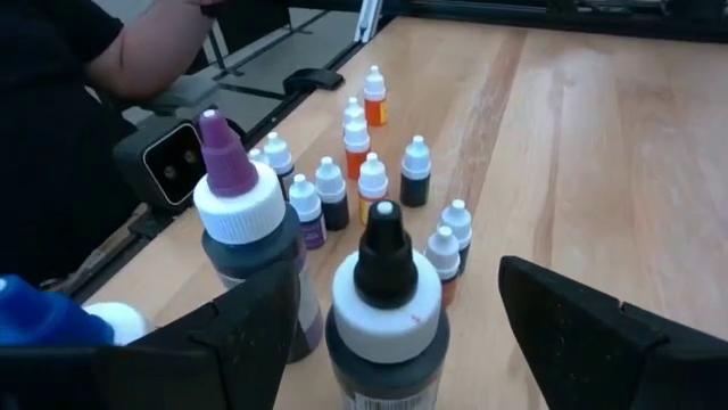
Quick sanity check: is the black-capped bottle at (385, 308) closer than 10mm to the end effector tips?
no
